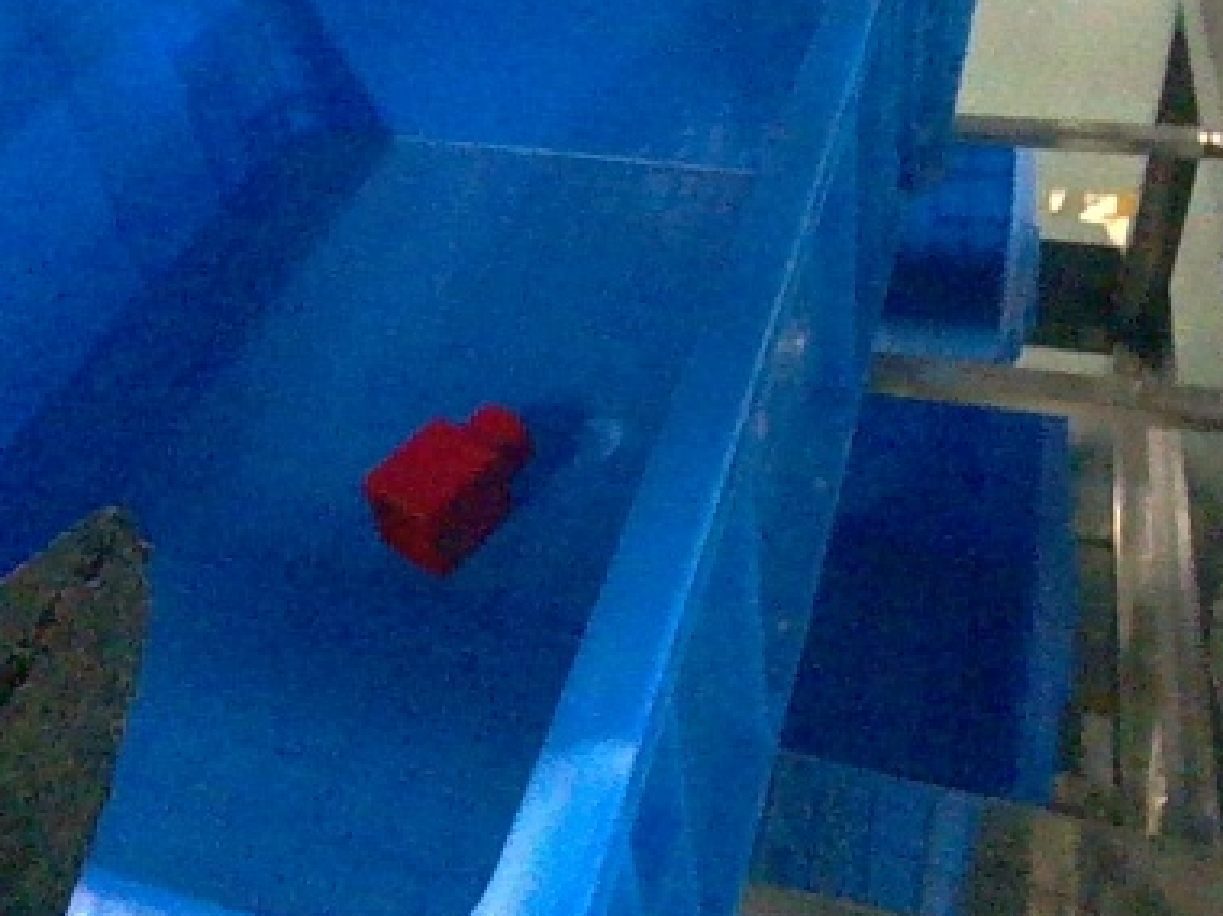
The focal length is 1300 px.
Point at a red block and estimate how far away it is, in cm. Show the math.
Position in the image: (437, 495)
Endpoints: (389, 544), (517, 416)
Apparent size = √((517 - 389)² + (544 - 416)²) = 181 px
Actual size ≈ 6.2 cm
Depth = focal length · actual size / apparent size = 1300 · 6.2 / 181 = 44.5 cm
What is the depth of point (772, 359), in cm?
28.0
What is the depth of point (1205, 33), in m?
0.754
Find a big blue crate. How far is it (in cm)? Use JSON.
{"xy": [224, 191], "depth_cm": 61.6}
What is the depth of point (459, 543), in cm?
43.7
